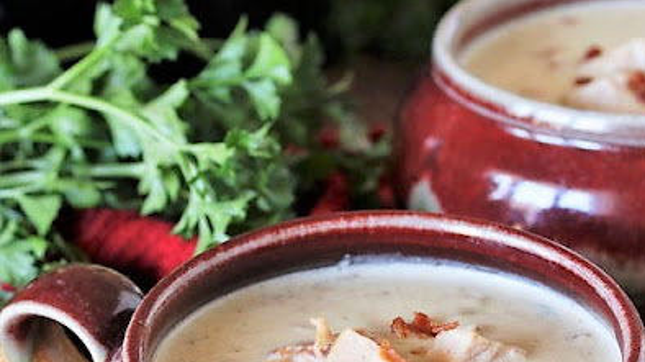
- From where the camera stands, is the bacon bit on soup near column 419, row 326 or the surface at column 115, row 51 closer?
(A) the bacon bit on soup near column 419, row 326
(B) the surface at column 115, row 51
- (A) the bacon bit on soup near column 419, row 326
- From where this photo was taken, how far away is the surface at column 244, row 318?
(A) 127 centimetres
(B) 61 centimetres
(C) 264 centimetres
(D) 30 centimetres
- (B) 61 centimetres
- what is distance of the surface at column 441, row 244 to the camera
(A) 13 centimetres
(B) 63 centimetres
(C) 137 centimetres
(D) 29 centimetres
- (B) 63 centimetres
- I want to know how far the surface at column 544, row 264 is from the bacon bit on soup near column 419, row 326.
(A) 3 centimetres
(B) 6 centimetres
(C) 11 centimetres
- (A) 3 centimetres
